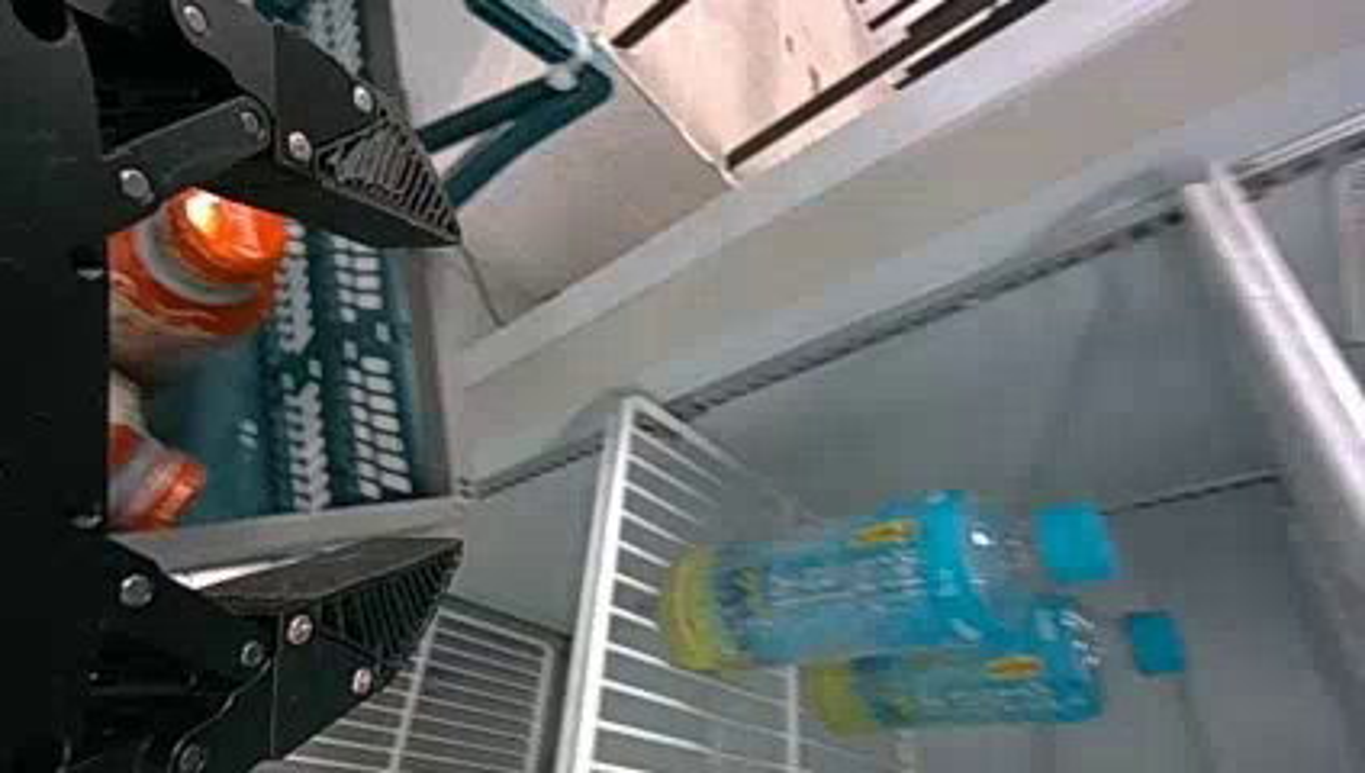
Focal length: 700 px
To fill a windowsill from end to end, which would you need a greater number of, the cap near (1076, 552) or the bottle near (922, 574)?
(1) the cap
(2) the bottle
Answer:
(1)
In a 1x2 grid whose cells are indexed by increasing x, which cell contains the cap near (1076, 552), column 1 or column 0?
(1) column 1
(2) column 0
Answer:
(1)
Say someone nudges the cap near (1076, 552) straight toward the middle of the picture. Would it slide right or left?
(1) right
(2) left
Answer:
(2)
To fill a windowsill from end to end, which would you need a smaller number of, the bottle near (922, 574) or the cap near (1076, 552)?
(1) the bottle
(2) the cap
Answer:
(1)
